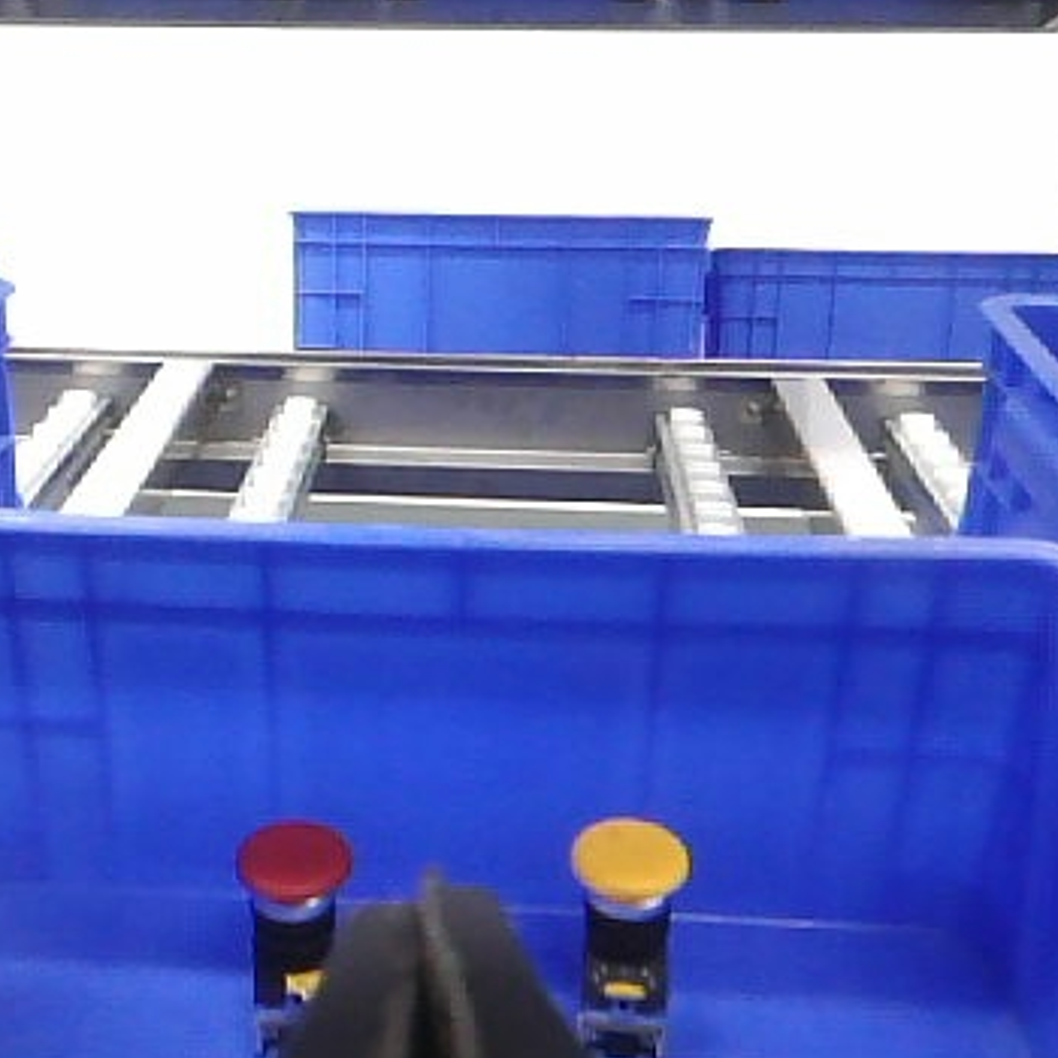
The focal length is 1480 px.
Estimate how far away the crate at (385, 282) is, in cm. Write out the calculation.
Actual size: about 41.1 cm
Edge pixels: (296, 282), (701, 287)
Apparent size = sqrt((701 - 296)^2 + (287 - 282)^2) = 405 px
Depth = focal length * actual size / apparent size = 1480 * 41.1 / 405 = 150.2 cm
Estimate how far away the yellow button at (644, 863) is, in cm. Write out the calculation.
Actual size: about 3.9 cm
Edge pixels: (572, 853), (691, 870)
Apparent size = sqrt((691 - 572)^2 + (870 - 853)^2) = 120 px
Depth = focal length * actual size / apparent size = 1480 * 3.9 / 120 = 48.1 cm
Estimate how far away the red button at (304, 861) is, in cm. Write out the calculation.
Actual size: about 3.8 cm
Edge pixels: (237, 861), (352, 861)
Apparent size = 352 - 237 = 115 px
Depth = focal length * actual size / apparent size = 1480 * 3.8 / 115 = 48.9 cm
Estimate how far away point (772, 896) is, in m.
0.566
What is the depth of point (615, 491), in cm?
117.9
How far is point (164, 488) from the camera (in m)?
1.052
